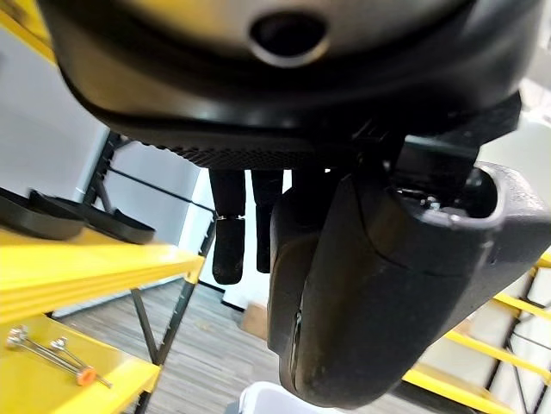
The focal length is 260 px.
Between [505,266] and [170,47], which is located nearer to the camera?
[170,47]

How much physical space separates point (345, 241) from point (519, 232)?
43 millimetres

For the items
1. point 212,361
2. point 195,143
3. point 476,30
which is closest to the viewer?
point 476,30

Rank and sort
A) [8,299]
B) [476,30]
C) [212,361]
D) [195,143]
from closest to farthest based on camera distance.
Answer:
[476,30] < [195,143] < [8,299] < [212,361]

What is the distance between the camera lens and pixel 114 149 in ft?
2.811

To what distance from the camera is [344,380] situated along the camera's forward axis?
0.257 ft

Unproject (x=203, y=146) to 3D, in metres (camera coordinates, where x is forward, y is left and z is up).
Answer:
(0.062, 0.020, 0.017)

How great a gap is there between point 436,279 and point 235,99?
0.057 meters

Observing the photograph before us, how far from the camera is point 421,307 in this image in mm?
61

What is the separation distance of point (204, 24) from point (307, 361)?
0.090 meters

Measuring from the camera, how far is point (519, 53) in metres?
0.042

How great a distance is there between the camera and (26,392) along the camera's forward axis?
0.538 meters

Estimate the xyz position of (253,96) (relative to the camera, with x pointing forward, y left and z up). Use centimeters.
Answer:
(4.9, 0.6, 2.4)

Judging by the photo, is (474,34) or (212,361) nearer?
(474,34)

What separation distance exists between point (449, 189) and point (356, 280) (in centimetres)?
3.1

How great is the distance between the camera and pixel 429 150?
5.6 centimetres

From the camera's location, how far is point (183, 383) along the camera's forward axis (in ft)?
3.274

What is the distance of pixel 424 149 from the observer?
0.056m

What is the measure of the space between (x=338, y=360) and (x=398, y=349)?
0.67 inches

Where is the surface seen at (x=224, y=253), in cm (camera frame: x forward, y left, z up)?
(15.4, 3.7, -2.0)

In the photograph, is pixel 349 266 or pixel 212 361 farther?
pixel 212 361

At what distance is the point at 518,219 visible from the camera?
61mm
